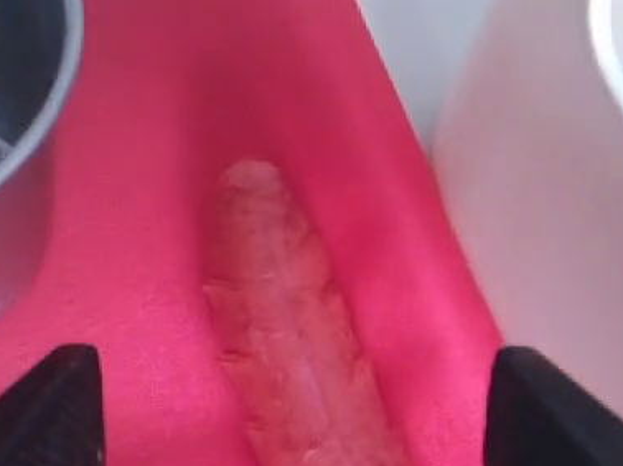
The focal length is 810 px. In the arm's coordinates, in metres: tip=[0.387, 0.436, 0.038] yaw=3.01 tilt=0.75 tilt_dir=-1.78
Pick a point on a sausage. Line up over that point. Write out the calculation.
Sausage: pixel (312, 442)
Where the gripper would land: (275, 435)
Error right in the picture ≈ 0.006 m
Error up in the picture ≈ -0.002 m
Picture right, in the arm's axes = (cos(yaw), sin(yaw)) = (cos(3.01), sin(3.01)) = (-0.991, 0.131)
Picture up, in the arm's axes = (-sin(yaw), cos(yaw)) = (-0.131, -0.991)
Move = error right × picture right + error up × picture up = 0.006 × (-0.991, 0.131) + (-0.002) × (-0.131, -0.991) = (-0.006, 0.003) m
Goal = tip + move = (0.387, 0.436) + (-0.006, 0.003) = (0.381, 0.439) m
Distance to move = √((-0.006)² + 0.003²) = 0.007 m
Lined up already (within 0.02 m)? 0.007 < 0.02, so yes
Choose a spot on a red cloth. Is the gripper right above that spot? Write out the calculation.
Red cloth: pixel (182, 13)
Where the gripper would land: (275, 435)
Error right in the picture ≈ -0.026 m
Error up in the picture ≈ 0.106 m
Picture right, in the arm's axes = (cos(yaw), sin(yaw)) = (cos(3.01), sin(3.01)) = (-0.991, 0.131)
Picture up, in the arm's axes = (-sin(yaw), cos(yaw)) = (-0.131, -0.991)
Move = error right × picture right + error up × picture up = -0.026 × (-0.991, 0.131) + 0.106 × (-0.131, -0.991) = (0.012, -0.108) m
Goal = tip + move = (0.387, 0.436) + (0.012, -0.108) = (0.399, 0.328) m
Distance to move = √(0.012² + (-0.108)²) = 0.109 m
Lined up (within 0.02 m)? 0.109 ≥ 0.02, so no
